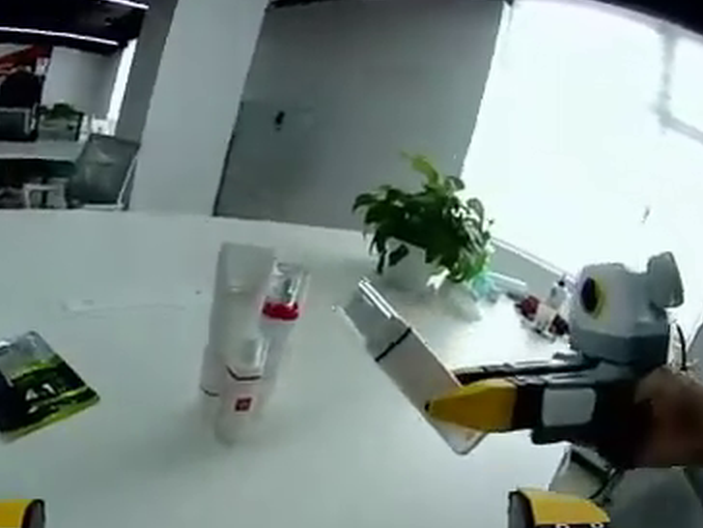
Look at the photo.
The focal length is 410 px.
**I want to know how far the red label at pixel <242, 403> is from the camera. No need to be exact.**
Roughly 348 mm

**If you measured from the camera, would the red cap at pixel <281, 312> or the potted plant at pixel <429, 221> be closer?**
The red cap

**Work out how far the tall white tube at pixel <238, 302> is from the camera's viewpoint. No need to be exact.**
Roughly 357 mm

